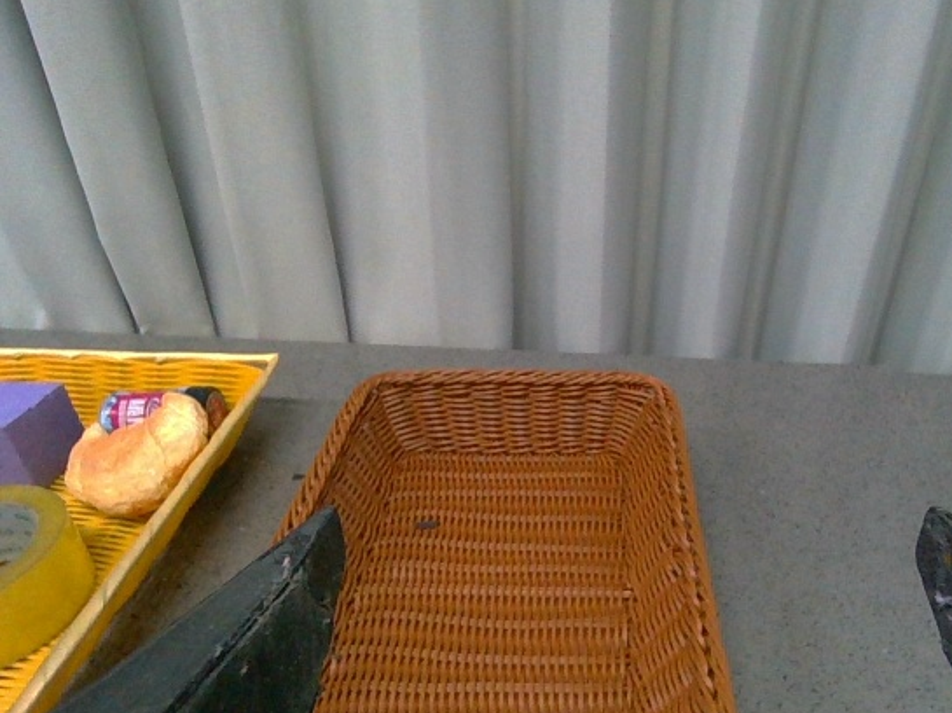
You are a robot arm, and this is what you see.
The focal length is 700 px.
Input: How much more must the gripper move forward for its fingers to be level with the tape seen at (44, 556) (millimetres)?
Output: 206 millimetres
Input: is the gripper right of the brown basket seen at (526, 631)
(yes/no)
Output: yes
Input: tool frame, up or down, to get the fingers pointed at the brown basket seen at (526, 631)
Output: down
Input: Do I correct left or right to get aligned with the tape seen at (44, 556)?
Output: left
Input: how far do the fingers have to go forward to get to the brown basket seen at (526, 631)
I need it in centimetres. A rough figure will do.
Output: 19 centimetres
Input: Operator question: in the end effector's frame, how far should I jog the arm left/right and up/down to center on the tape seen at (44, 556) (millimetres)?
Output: left 299 millimetres, down 216 millimetres
